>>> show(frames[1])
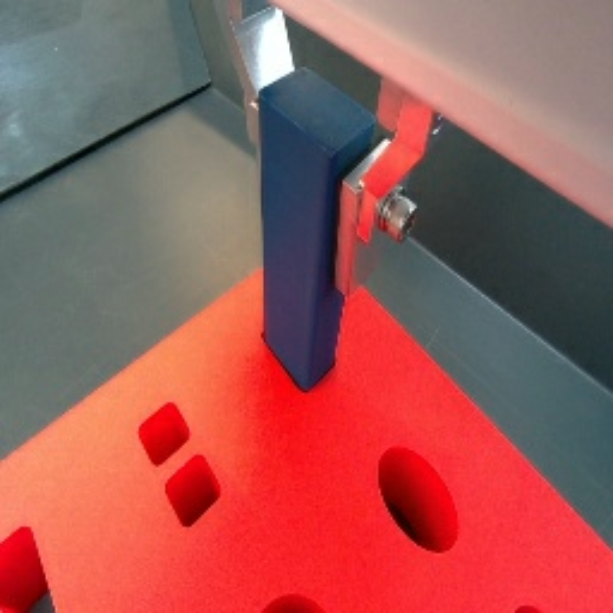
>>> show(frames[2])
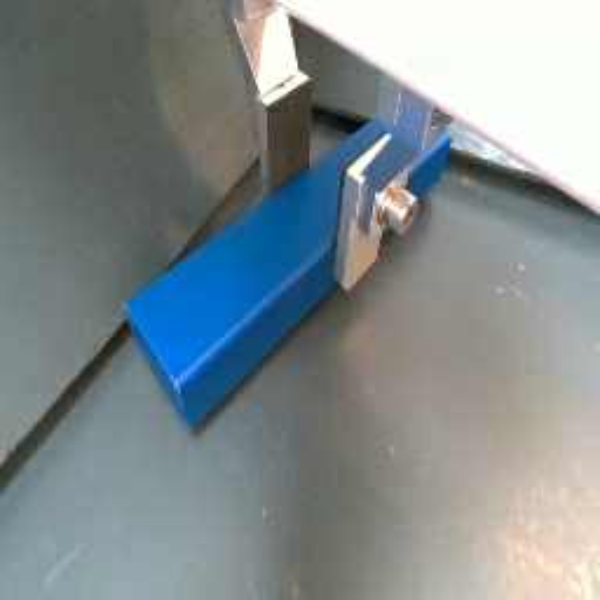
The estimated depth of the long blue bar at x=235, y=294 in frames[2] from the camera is thirteen centimetres.
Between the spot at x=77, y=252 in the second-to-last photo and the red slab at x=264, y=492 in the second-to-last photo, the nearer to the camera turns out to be the red slab at x=264, y=492 in the second-to-last photo.
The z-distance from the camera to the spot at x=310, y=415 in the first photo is seventeen centimetres.
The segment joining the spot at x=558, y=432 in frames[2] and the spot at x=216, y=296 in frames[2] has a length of twelve centimetres.
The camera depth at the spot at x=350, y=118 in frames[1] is eleven centimetres.
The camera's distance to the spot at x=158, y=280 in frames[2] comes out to fourteen centimetres.
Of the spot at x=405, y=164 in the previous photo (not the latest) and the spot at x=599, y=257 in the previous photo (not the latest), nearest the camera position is the spot at x=405, y=164 in the previous photo (not the latest).
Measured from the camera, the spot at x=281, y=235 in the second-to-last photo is fourteen centimetres away.
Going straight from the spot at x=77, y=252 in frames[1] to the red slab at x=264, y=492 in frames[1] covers twenty-two centimetres.
